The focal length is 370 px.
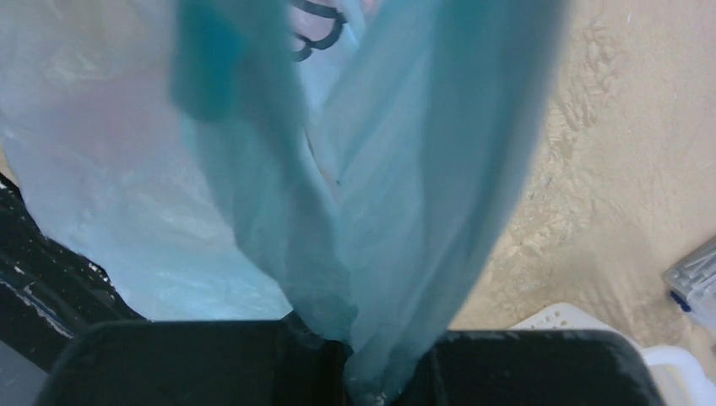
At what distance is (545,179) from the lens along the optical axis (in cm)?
29.2

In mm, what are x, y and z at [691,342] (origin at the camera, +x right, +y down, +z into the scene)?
(349, 144, 388)

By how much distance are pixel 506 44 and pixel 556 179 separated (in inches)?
4.60

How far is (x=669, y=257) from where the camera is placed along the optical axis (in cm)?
33.7

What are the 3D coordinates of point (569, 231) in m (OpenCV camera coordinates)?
(0.177, 0.020, 0.315)

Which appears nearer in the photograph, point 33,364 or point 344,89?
point 344,89

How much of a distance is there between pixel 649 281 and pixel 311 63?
366 millimetres

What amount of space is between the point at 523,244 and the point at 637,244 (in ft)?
0.360

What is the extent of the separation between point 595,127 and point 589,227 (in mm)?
89

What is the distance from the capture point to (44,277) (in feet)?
0.946

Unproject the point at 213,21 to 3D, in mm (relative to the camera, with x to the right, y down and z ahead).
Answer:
(-88, -108, 212)

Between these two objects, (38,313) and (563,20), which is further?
(38,313)

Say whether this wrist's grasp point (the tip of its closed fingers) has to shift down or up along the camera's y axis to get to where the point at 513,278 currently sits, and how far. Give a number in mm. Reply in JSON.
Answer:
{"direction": "down", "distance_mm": 38}

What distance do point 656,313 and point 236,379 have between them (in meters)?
0.462

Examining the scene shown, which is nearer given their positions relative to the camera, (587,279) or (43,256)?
(43,256)

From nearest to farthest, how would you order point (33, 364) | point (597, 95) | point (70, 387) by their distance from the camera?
1. point (70, 387)
2. point (597, 95)
3. point (33, 364)

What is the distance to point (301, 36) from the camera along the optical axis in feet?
0.745

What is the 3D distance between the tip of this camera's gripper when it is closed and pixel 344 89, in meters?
0.137

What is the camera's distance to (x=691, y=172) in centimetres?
30.0

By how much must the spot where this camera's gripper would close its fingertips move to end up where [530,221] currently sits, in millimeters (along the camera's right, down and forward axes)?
(142, -15, 160)

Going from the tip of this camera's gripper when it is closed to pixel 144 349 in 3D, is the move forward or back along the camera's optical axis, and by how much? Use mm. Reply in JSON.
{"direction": "back", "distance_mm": 115}

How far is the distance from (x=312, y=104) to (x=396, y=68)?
0.191 ft

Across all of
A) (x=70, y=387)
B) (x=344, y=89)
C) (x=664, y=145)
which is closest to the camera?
(x=70, y=387)

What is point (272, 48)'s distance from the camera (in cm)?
22.6

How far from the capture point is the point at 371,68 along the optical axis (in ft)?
0.766

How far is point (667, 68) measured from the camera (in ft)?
0.858

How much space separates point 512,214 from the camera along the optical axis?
0.995 ft
